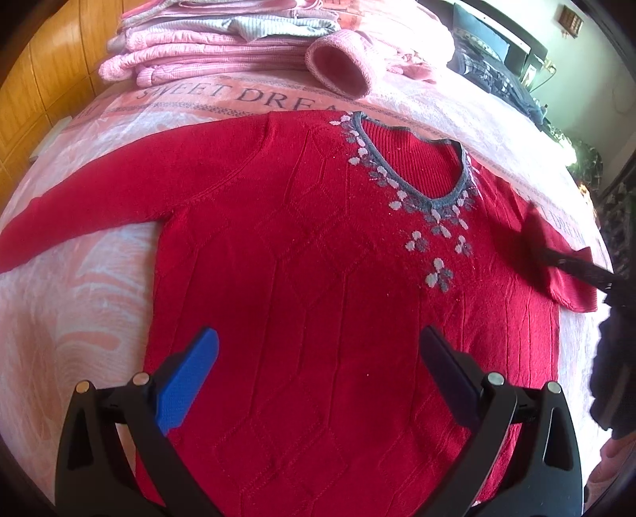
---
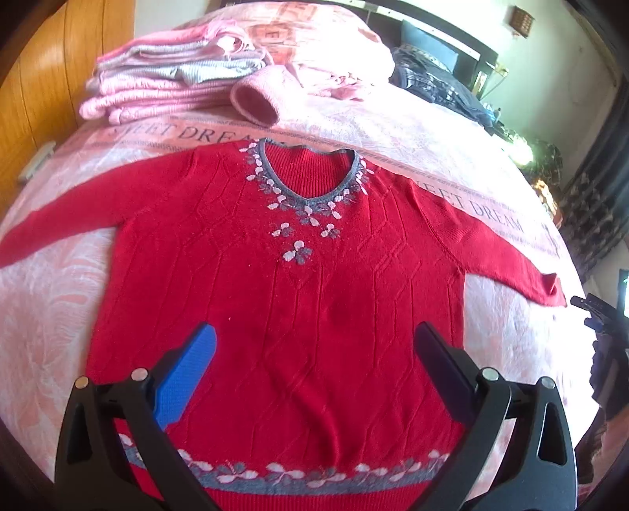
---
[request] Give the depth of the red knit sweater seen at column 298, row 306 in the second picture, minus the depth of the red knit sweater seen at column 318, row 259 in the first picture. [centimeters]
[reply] 5.3 cm
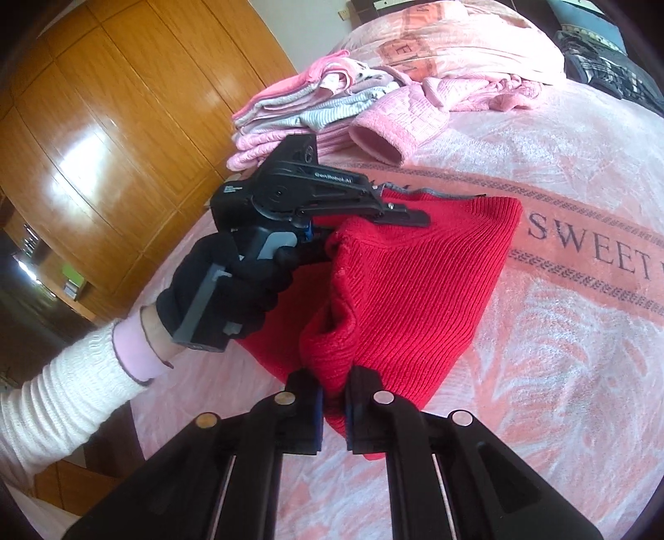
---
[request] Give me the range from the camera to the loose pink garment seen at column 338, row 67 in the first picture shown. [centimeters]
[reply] 27.8 cm
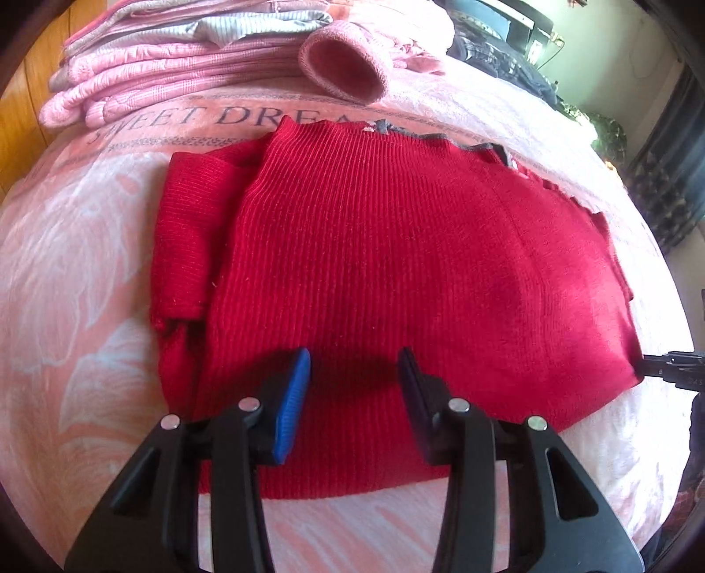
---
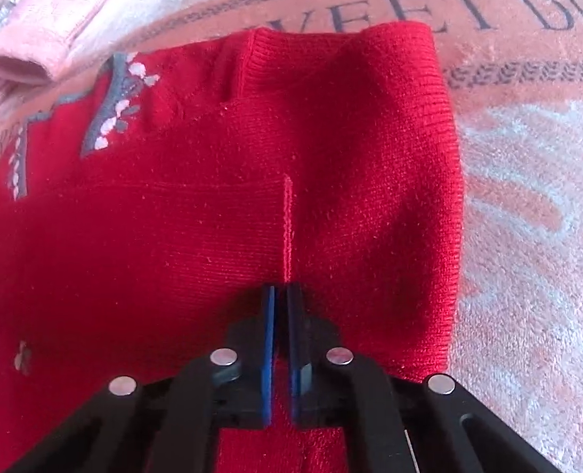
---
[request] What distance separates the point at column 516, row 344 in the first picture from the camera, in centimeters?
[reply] 17.0 cm
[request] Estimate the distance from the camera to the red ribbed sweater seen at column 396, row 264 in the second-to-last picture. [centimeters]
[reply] 15.0 cm
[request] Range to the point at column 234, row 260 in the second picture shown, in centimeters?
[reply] 23.9 cm
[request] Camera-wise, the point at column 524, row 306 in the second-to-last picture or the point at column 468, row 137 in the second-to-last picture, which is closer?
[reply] The point at column 524, row 306 in the second-to-last picture
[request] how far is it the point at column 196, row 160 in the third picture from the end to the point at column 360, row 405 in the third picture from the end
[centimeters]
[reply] 187.4 cm
